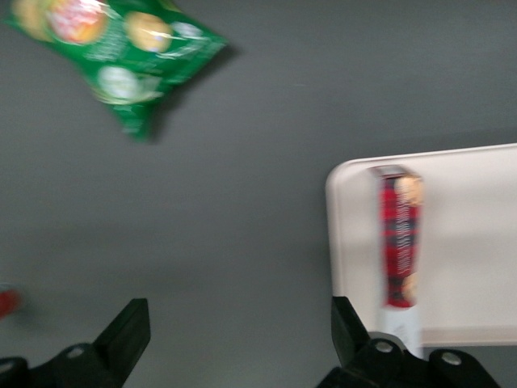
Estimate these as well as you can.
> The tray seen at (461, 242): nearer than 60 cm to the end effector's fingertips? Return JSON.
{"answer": true}
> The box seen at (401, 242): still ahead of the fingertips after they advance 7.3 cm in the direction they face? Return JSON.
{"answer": true}
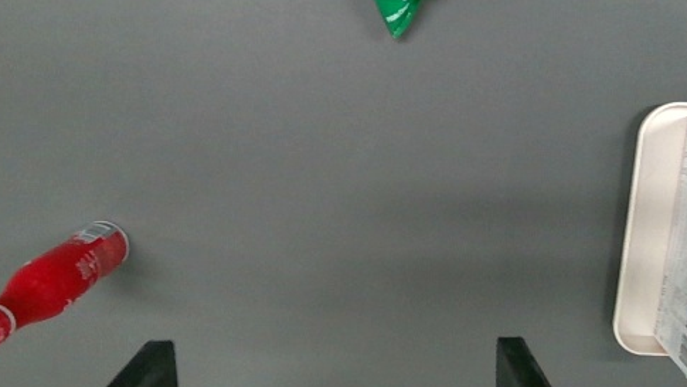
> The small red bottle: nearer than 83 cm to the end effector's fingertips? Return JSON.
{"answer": true}
